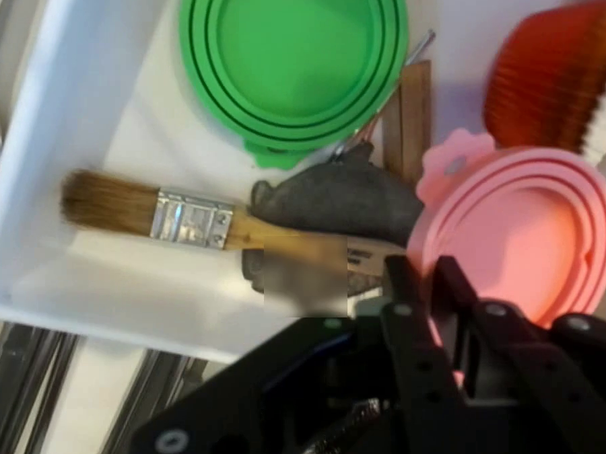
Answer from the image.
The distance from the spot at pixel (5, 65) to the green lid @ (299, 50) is 102 millimetres.
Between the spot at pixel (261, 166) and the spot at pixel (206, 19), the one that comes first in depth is the spot at pixel (206, 19).
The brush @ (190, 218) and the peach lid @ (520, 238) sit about 132 millimetres from each other.
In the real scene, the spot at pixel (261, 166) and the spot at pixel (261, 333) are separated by 83 millimetres, point to point.
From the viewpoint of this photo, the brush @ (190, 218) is 212 millimetres away.
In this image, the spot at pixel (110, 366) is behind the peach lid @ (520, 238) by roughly 87 millimetres.
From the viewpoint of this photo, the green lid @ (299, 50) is 191 millimetres away.
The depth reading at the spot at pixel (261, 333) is 241 millimetres.
